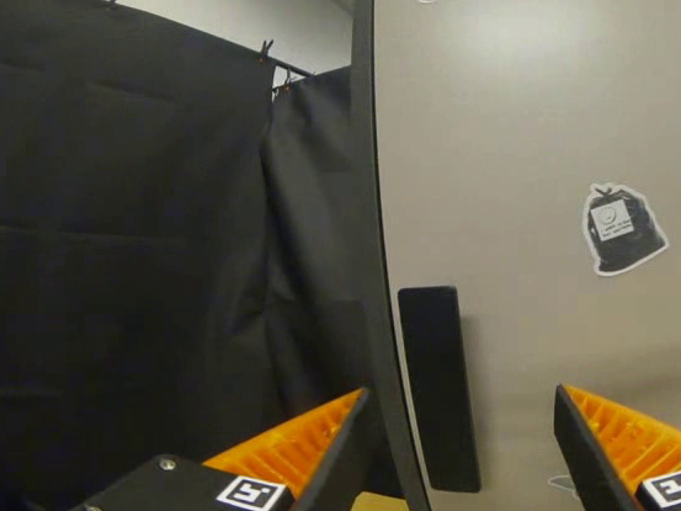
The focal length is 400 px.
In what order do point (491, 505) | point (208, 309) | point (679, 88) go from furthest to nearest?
point (208, 309) → point (491, 505) → point (679, 88)

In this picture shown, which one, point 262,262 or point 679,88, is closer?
point 679,88

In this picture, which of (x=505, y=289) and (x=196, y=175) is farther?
(x=196, y=175)

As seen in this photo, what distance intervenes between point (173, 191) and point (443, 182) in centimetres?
91.8

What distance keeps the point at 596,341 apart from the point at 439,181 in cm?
13.3

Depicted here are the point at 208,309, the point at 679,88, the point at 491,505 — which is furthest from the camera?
the point at 208,309

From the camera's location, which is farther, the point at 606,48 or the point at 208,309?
the point at 208,309

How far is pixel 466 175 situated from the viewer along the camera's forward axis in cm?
20.6

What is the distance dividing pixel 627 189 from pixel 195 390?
1.022 meters

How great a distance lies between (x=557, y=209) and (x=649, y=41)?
0.435ft

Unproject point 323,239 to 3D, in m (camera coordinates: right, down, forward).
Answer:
(-0.050, -0.050, 1.130)

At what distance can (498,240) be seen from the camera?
7.70 inches

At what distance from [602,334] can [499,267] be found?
2.69 inches

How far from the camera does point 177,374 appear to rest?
0.890m

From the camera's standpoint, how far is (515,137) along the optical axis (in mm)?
190

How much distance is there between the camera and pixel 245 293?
1.078m

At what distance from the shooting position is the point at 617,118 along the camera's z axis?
156 millimetres

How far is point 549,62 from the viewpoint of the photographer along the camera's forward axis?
0.177 metres

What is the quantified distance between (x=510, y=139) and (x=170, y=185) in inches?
37.46

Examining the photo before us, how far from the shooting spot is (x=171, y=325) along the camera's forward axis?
2.979ft

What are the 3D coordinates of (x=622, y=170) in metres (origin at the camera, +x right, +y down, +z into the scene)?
(0.138, -0.047, 0.156)

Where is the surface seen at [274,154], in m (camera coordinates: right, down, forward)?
(-0.221, -0.345, 1.192)

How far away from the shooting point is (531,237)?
7.29 inches
